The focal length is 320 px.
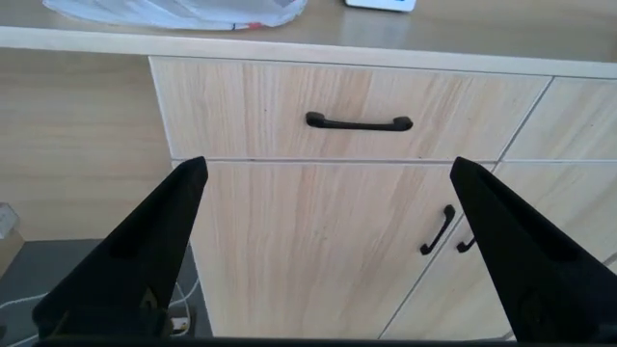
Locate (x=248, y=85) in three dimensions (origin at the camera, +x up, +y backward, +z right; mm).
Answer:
(107, -345, -64)

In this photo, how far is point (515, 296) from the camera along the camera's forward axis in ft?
0.288

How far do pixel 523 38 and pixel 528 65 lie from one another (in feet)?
0.162

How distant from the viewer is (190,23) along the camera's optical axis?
0.287 meters

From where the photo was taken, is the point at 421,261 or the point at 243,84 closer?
the point at 243,84

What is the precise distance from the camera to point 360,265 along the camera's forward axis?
613 mm

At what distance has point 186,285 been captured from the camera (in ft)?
3.542

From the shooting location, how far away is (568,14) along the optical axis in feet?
1.484

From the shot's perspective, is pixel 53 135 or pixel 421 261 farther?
pixel 53 135

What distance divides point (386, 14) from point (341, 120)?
14.8cm

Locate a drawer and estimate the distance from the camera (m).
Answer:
(359, 122), 0.397 m

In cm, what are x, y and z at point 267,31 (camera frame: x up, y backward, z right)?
(15.7, -32.2, -4.0)

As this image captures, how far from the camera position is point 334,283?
0.656 m

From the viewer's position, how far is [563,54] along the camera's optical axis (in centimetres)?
37.3

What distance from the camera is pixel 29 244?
1.154 m

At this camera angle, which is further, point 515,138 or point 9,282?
point 9,282

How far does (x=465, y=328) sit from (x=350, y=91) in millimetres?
915

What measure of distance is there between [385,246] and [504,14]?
0.409m
